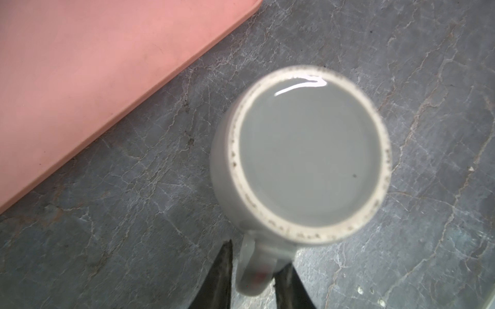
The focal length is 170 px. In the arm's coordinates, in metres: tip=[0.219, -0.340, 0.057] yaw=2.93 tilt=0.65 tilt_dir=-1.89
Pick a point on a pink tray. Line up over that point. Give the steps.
Pink tray: pixel (88, 55)
Going straight down, the gripper lands at: (246, 229)
Error right in the picture ≈ -0.141 m
Error up in the picture ≈ 0.141 m
Picture right, in the arm's axes = (cos(yaw), sin(yaw)) = (cos(2.93), sin(2.93)) = (-0.978, 0.210)
Picture up, in the arm's axes = (-sin(yaw), cos(yaw)) = (-0.210, -0.978)
Move = error right × picture right + error up × picture up = -0.141 × (-0.978, 0.210) + 0.141 × (-0.210, -0.978) = (0.108, -0.168) m
Target = tip + move = (0.219, -0.340) + (0.108, -0.168) = (0.327, -0.508) m
Length of the move = √(0.108² + (-0.168)²) = 0.200 m
Lined up before moving (within 0.02 m)? 0.200 ≥ 0.02, so no
